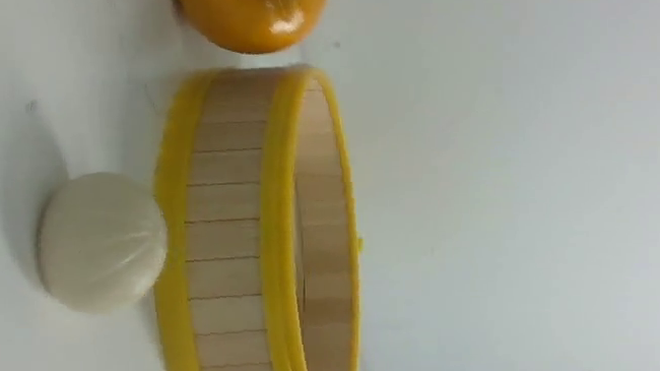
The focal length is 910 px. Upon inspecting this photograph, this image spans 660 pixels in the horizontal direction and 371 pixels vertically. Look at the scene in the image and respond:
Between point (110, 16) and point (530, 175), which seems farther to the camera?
point (530, 175)

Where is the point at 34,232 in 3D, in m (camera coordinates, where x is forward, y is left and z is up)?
(0.329, 0.106, -0.017)

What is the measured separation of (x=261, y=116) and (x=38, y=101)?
14.9 cm

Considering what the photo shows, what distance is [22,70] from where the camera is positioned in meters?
0.33

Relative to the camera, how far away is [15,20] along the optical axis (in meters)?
0.32

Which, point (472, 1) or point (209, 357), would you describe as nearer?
point (209, 357)

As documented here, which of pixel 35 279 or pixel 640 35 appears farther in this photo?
pixel 640 35

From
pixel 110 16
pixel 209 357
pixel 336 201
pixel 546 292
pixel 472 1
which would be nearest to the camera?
pixel 110 16

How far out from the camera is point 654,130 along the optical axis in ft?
2.75

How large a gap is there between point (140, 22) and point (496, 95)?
45.5 centimetres

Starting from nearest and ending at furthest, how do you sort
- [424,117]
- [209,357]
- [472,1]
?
[209,357] → [472,1] → [424,117]

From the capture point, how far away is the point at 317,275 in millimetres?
636

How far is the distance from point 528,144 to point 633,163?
100 mm

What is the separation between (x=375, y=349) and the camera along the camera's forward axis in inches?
39.33

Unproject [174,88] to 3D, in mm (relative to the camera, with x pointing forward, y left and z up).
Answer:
(494, 83, 51)

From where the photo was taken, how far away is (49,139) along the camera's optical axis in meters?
0.35

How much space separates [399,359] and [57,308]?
2.301 feet

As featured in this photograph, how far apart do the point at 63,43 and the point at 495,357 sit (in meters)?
0.74

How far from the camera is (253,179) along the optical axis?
0.45m

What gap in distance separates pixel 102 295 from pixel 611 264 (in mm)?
694

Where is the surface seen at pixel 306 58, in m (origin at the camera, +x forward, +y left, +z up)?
(0.822, 0.021, 0.113)

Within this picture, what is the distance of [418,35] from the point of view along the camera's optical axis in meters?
0.81

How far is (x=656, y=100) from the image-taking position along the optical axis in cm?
82.3
